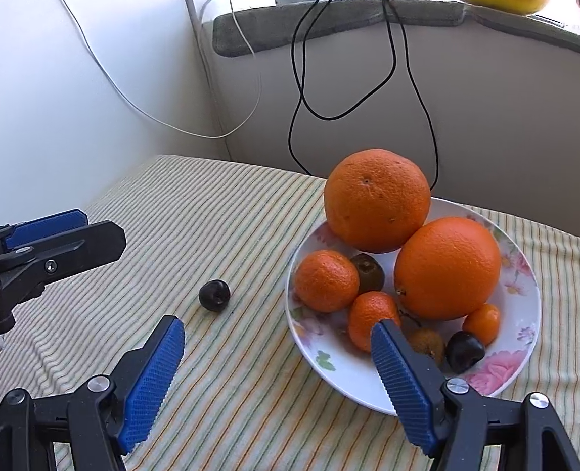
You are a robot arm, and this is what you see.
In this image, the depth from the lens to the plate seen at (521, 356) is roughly 130 mm.
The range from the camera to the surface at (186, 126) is 526 mm.
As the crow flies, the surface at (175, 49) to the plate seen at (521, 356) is 605 mm.
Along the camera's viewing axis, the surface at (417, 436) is 65 mm out.
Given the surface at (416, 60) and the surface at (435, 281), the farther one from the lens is the surface at (416, 60).
